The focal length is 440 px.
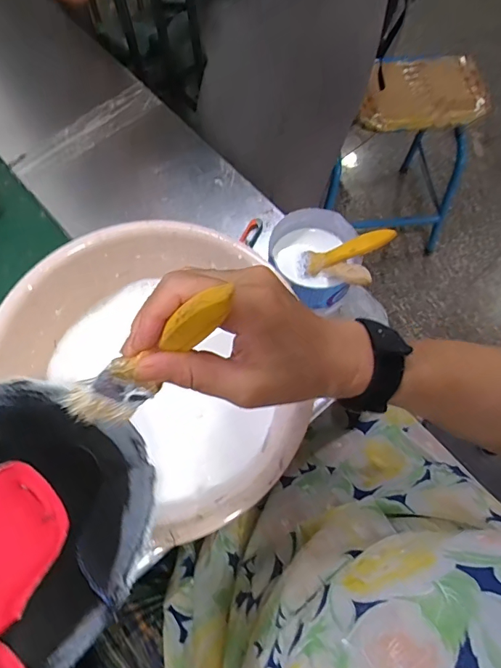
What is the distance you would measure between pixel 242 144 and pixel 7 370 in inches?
18.06

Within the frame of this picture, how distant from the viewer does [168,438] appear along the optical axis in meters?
0.489

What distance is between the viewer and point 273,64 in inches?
22.38

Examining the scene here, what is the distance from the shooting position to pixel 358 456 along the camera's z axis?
53.8cm

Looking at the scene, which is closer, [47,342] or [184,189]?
[47,342]

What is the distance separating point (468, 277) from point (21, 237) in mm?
1306

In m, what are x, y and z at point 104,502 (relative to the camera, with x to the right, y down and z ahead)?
(-0.105, 0.121, 0.318)

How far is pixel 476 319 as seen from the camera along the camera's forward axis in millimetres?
1403

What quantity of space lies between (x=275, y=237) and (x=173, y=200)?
194 millimetres

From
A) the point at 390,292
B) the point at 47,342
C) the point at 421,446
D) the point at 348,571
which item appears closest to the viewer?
the point at 348,571

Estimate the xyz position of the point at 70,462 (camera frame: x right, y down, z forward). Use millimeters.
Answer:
(-132, 94, 323)

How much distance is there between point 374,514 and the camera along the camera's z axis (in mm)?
430

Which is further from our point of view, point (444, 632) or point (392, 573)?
point (392, 573)

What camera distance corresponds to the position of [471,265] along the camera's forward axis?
4.708 ft

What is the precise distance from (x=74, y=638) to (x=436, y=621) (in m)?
0.196

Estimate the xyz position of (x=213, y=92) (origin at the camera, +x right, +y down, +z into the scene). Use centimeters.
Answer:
(-5.4, -35.8, 65.5)

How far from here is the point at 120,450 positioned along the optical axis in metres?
0.336

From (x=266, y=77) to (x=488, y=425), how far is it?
0.509 metres

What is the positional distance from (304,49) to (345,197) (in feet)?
3.300

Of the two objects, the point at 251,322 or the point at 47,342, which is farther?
the point at 47,342

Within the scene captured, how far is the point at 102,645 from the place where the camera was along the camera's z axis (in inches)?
20.11

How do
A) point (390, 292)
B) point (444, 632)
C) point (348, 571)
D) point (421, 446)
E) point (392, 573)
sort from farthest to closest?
point (390, 292) > point (421, 446) > point (348, 571) > point (392, 573) > point (444, 632)

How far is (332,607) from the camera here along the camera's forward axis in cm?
28.1
